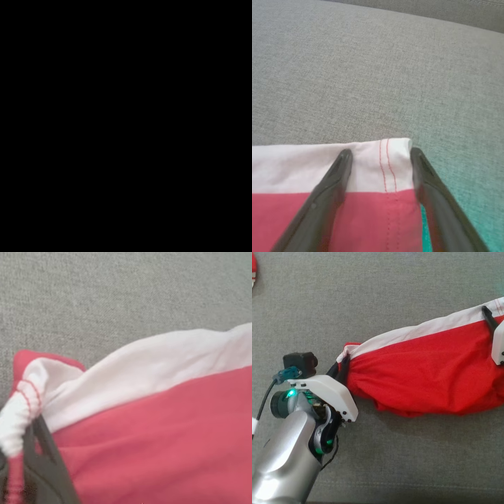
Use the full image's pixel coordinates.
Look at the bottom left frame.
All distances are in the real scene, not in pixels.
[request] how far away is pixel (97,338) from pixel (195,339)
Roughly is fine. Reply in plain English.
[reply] I'd say 6 centimetres.
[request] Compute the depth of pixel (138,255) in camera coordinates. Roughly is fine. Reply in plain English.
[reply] It's 21 centimetres away.
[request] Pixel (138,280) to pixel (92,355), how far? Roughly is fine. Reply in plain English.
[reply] Close to 7 centimetres.
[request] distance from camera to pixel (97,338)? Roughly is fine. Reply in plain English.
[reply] Somewhere near 15 centimetres.
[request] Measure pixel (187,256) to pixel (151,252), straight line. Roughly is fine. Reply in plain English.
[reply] Just about 4 centimetres.
